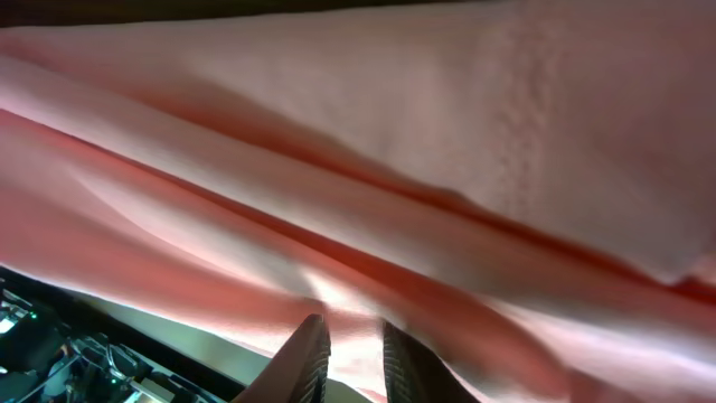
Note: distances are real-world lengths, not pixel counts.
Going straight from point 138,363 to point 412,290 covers 48 cm.
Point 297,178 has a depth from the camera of 9 cm.
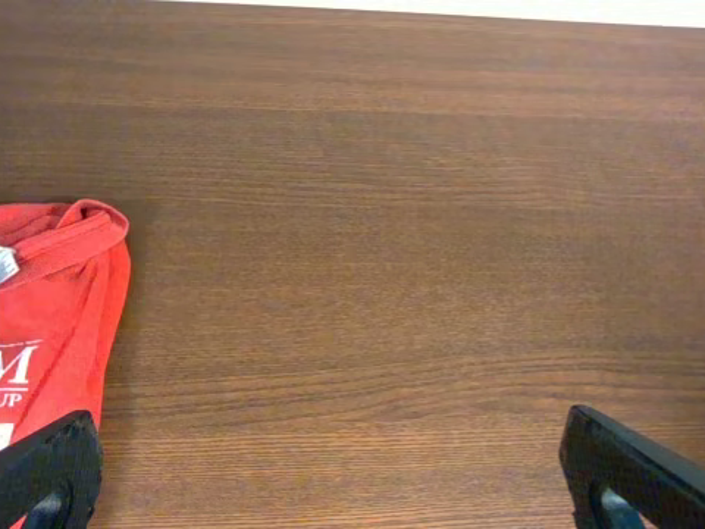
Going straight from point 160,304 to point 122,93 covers 21 cm.
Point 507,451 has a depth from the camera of 32 cm.
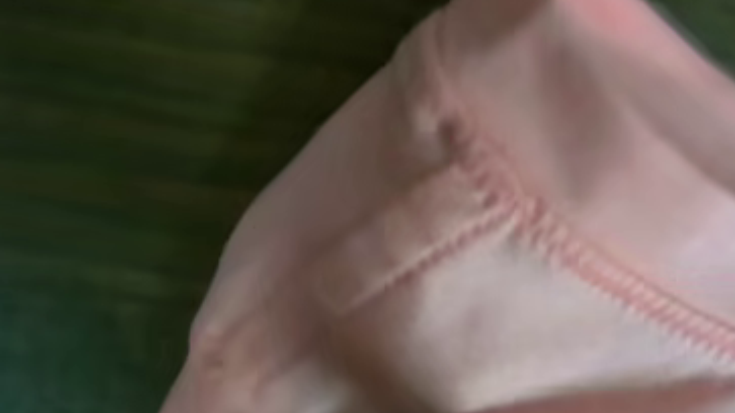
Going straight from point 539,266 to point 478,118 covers 2 cm.
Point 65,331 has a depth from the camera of 9 cm.
